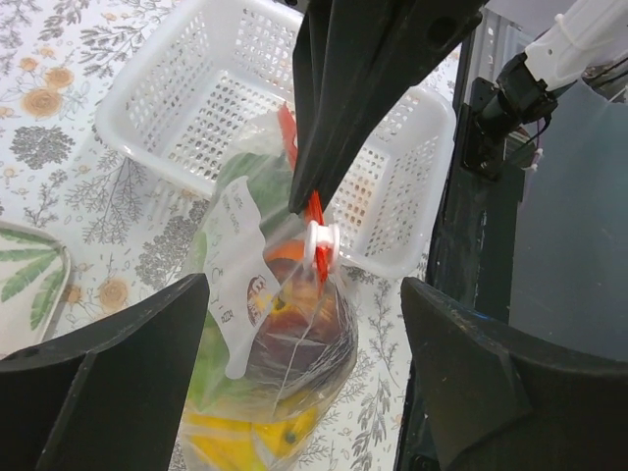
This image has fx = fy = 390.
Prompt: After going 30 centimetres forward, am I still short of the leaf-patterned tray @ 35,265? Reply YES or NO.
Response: NO

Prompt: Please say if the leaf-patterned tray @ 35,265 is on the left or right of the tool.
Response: left

